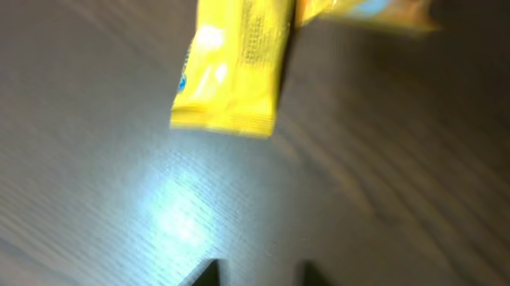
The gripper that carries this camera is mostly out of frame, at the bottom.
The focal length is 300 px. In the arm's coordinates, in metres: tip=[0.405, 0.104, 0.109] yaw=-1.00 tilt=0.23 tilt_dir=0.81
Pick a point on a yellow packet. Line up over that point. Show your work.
Yellow packet: at (228, 87)
Spot straight below the gripper: (267, 178)
Error right in the picture ~ -0.022 m
Error up in the picture ~ 0.060 m
Picture right, in the arm's axes = (cos(yaw), sin(yaw)) = (cos(-1.00), sin(-1.00)) = (0.540, -0.841)
Picture up, in the arm's axes = (-sin(yaw), cos(yaw)) = (0.841, 0.540)
Move = error right * picture right + error up * picture up = -0.022 * (0.540, -0.841) + 0.060 * (0.841, 0.540) = (0.039, 0.051) m
New position = tip + move = (0.405, 0.104) + (0.039, 0.051) = (0.444, 0.155) m
Distance to move = sqrt(0.039**2 + 0.051**2) = 0.064 m
Lined up before moving (within 0.02 m)? 0.064 >= 0.02, so no
